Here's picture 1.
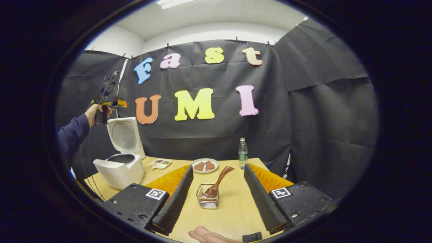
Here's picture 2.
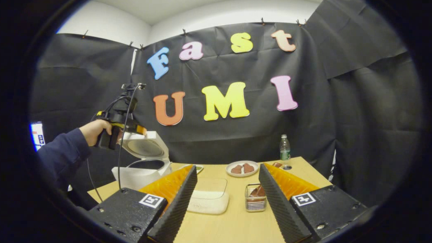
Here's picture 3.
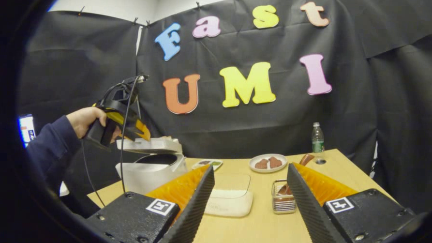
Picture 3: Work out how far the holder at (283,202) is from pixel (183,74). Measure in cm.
106.6
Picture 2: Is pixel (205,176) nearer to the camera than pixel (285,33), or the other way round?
pixel (205,176)
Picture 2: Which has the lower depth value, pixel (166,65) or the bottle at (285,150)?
bottle at (285,150)
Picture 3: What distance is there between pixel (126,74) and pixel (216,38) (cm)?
81.0
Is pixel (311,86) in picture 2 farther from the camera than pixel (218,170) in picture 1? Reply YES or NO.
YES
